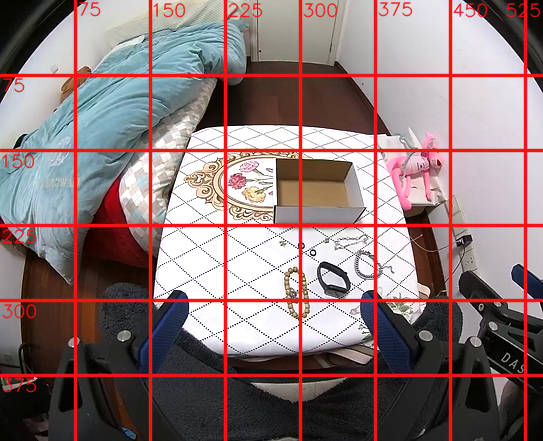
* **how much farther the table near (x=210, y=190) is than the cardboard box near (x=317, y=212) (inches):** 2.9
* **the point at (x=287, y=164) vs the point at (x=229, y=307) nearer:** point at (x=229, y=307)
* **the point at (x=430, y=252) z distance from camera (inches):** 33.1
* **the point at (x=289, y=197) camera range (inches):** 17.9
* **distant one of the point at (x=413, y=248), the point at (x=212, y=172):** point at (x=413, y=248)
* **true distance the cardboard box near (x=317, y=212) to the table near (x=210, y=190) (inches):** 9.8
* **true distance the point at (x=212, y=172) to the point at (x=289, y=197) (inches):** 7.9
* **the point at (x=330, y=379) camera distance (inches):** 12.8
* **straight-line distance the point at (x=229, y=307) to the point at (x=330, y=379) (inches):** 9.8
